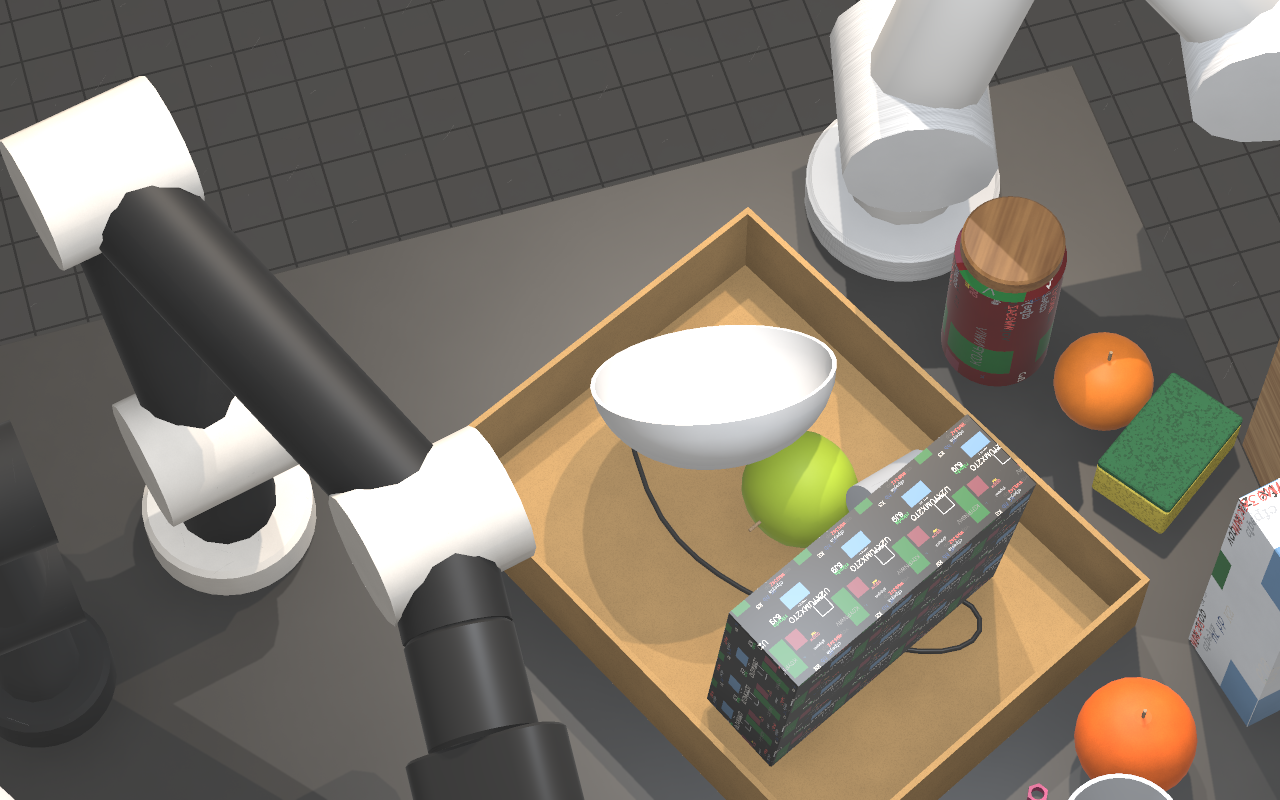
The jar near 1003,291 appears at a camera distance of 2.19 m.
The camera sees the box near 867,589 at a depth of 2.04 m.
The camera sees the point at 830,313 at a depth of 2.28 m.
